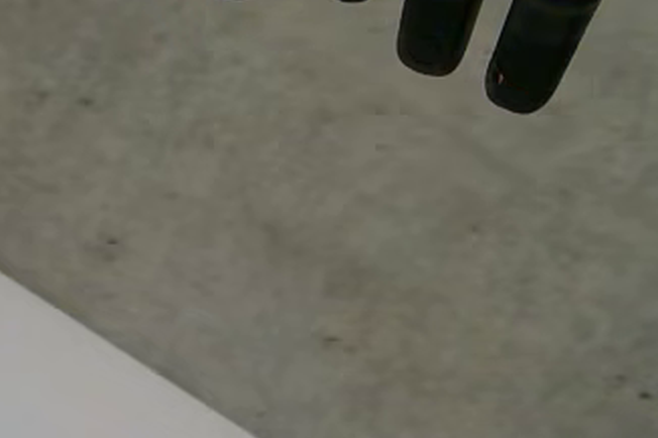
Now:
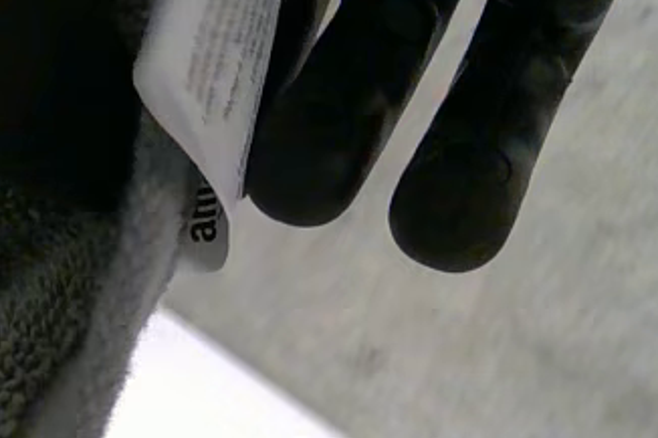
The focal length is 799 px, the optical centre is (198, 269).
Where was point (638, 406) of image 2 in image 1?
[351, 278]
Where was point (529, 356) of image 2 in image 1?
[259, 236]
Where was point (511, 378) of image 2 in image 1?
[243, 258]
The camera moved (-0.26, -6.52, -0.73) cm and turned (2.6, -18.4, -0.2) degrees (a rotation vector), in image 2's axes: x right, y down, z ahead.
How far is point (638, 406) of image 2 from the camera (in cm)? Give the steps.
Same point in image 1: (351, 278)
Lens distortion: small
Without the rotation = (351, 278) rotated by (-2.6, 18.4, 0.2) degrees = (646, 319)
Disparity in y = 319 − 406 = -87 px
Pixels from centre = 319 − 269 = 50 px
Depth = (focal length × move down − pixels from centre × move ahead) ÷ disparity = (799 × (-6.52) − 50 × (-0.73)) ÷ (-87) = (-5209.48 − (-36.5)) ÷ (-87) = -5172.98 ÷ (-87) = 59.5 cm
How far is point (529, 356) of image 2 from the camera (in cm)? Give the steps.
Same point in image 1: (259, 236)
Lens distortion: small
Without the rotation = (259, 236) rotated by (-2.6, 18.4, 0.2) degrees = (533, 272)
Disparity in y = 272 − 356 = -84 px
Pixels from centre = 272 − 269 = 3 px
Depth = (focal length × move down − pixels from centre × move ahead) ÷ disparity = (799 × (-6.52) − 3 × (-0.73)) ÷ (-84) = (-5209.48 − (-2.19)) ÷ (-84) = -5207.29 ÷ (-84) = 62.0 cm
